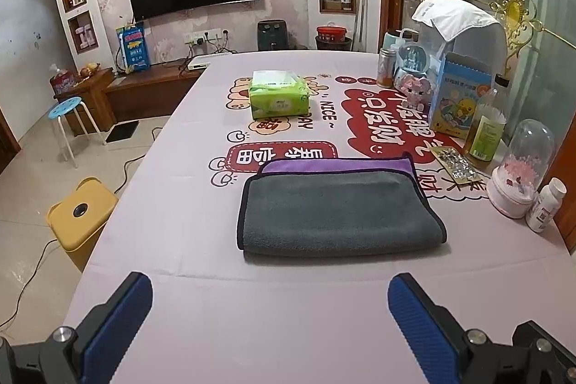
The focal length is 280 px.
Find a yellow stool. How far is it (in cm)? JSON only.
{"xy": [81, 215], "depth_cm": 88.7}
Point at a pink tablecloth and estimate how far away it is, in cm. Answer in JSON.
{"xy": [268, 320], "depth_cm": 31.8}
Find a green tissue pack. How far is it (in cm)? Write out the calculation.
Pixel: (278, 99)
Endpoints: (248, 96), (309, 90)
Size in pixels = √((309 - 248)² + (96 - 90)²) = 61 px
True size ≈ 13.8 cm
Distance = focal length × true size / size in pixels = 280 × 13.8 / 61 = 63.3 cm
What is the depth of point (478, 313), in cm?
27.8
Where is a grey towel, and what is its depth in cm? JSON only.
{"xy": [338, 210], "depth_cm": 41.2}
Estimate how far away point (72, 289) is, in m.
1.152
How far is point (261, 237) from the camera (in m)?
0.370
